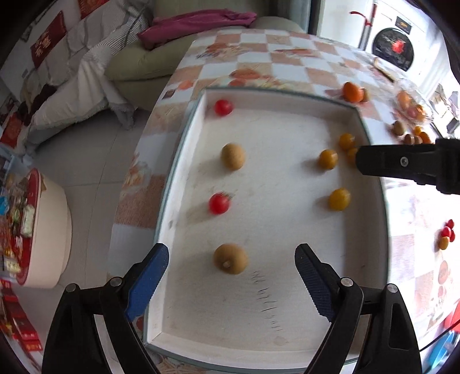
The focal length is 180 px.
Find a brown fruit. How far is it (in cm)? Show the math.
Pixel: (230, 258)
Endpoints: (215, 249), (246, 267)
Apparent span = sqrt((246 - 215)^2 + (267 - 249)^2) = 36 px
Physical span ≈ 2.8 cm
Distance from the camera = focal length * physical span / apparent span = 180 * 2.8 / 36 = 14.0 cm
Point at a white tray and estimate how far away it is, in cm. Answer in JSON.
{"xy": [184, 161], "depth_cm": 17.2}
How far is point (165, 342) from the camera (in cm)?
11.1
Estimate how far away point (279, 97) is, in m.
0.192
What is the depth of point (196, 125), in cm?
19.2
